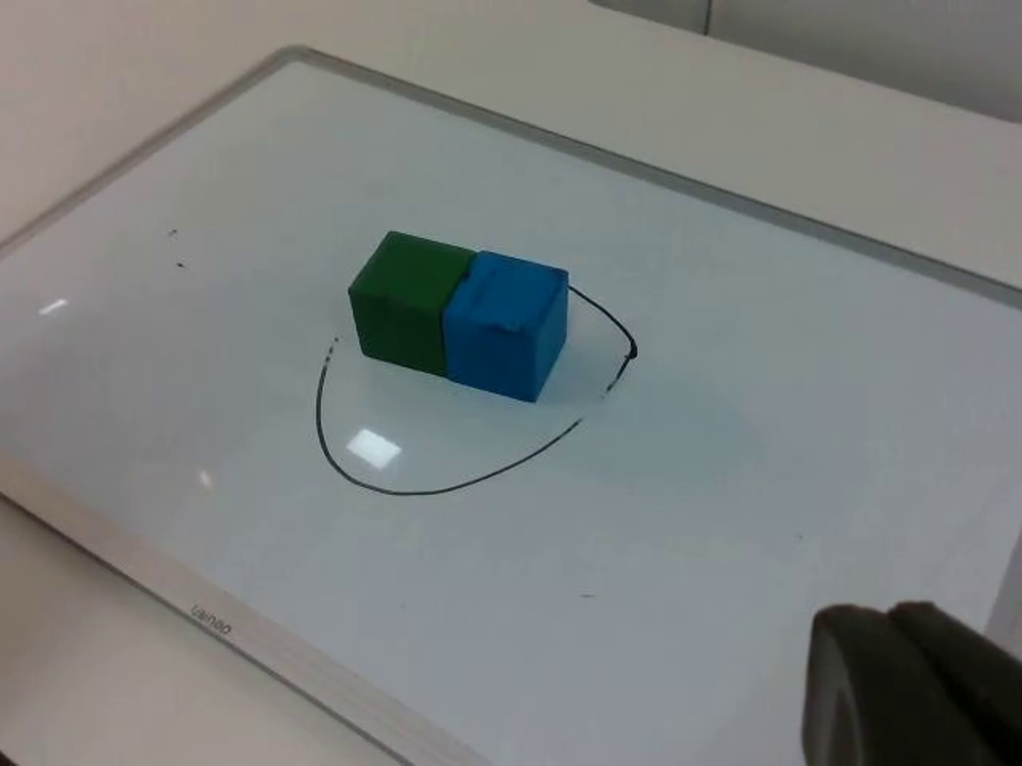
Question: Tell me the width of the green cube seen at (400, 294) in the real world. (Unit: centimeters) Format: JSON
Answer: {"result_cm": 4.9}

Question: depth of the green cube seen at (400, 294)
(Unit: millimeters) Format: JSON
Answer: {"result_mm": 479}

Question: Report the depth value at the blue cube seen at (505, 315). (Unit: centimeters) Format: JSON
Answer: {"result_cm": 46.7}

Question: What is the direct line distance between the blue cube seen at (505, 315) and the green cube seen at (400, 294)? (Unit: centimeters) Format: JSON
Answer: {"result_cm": 5.5}

